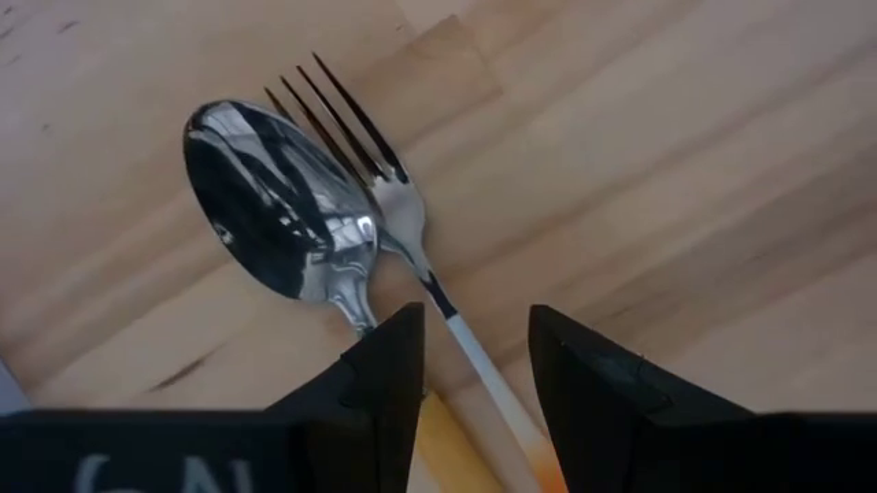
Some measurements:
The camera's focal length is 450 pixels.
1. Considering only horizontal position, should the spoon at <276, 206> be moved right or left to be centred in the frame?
right
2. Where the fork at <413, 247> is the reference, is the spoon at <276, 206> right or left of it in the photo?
left
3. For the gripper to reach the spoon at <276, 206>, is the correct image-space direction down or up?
up
